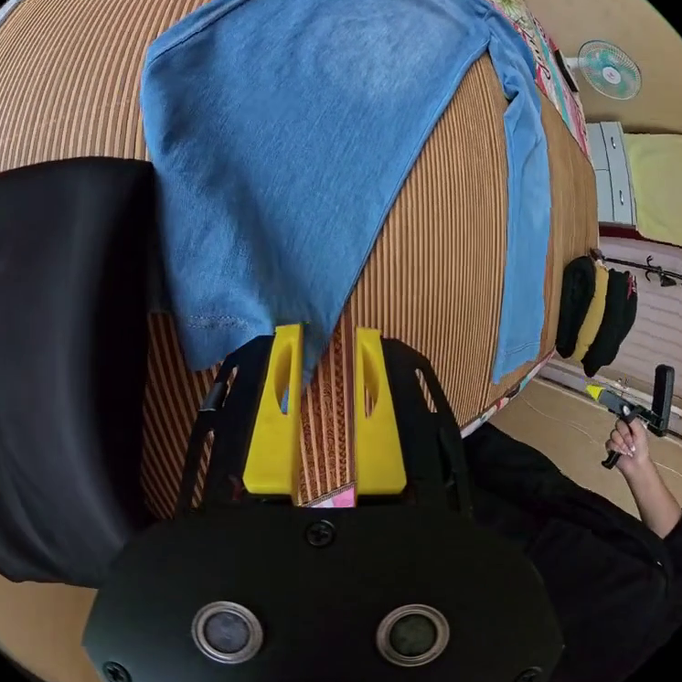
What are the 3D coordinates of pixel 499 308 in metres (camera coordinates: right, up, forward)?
(0.273, 0.054, 0.391)

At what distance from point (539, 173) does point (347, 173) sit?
570mm

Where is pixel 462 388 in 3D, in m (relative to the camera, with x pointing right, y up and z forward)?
(0.197, -0.079, 0.389)

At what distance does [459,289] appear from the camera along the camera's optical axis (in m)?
0.32

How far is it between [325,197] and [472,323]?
28.0cm

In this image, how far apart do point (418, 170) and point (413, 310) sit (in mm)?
156

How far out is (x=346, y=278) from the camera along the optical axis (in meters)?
0.22

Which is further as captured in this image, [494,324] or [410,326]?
[494,324]

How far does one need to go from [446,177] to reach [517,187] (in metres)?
0.23

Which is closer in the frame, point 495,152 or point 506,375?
point 495,152

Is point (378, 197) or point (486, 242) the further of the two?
point (486, 242)

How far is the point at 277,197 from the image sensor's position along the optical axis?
0.17 m

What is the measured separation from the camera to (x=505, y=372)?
1.541ft

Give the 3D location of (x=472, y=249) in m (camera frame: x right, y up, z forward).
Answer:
(0.181, 0.124, 0.312)

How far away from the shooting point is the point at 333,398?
0.25 m

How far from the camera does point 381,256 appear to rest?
0.24 m

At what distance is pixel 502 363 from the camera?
0.44 m

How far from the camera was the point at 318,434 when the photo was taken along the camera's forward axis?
0.26 meters

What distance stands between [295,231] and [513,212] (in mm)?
399

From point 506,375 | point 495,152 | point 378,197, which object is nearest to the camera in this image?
point 378,197

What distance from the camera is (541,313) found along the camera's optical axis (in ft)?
1.73

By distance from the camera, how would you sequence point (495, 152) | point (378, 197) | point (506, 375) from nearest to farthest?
point (378, 197) < point (495, 152) < point (506, 375)
